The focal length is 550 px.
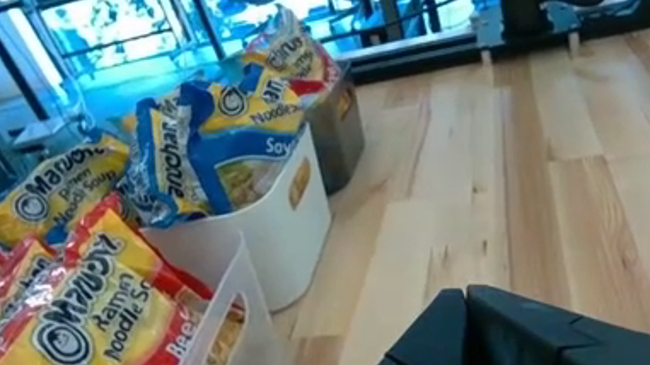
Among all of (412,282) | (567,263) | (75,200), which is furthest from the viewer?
(75,200)

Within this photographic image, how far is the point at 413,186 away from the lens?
1.532 ft

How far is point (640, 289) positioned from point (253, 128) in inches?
9.74

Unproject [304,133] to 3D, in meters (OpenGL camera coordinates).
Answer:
(-0.013, 0.035, -0.411)

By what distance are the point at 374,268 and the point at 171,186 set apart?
14.3 centimetres

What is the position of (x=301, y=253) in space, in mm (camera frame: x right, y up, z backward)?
(-15, -49, -384)

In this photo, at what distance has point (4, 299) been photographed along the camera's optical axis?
0.880 feet

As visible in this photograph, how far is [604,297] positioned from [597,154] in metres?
0.170

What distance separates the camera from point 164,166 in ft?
1.253

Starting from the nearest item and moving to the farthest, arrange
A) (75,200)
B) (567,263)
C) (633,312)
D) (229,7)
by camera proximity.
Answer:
(633,312), (567,263), (75,200), (229,7)

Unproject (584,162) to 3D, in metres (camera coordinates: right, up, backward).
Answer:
(0.203, 0.016, -0.409)

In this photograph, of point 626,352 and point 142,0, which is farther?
point 142,0

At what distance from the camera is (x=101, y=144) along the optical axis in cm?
46.0

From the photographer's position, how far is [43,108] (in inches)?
138.61

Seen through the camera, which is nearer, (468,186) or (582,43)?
(468,186)

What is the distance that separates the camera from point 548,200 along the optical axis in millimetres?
382

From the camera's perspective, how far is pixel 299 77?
497mm

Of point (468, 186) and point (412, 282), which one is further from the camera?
point (468, 186)

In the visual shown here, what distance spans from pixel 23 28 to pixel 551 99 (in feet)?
12.381

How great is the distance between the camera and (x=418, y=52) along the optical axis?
0.759 metres

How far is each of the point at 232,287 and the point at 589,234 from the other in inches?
8.70

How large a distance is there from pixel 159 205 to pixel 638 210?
1.000 feet

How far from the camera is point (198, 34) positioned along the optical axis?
3.621 meters
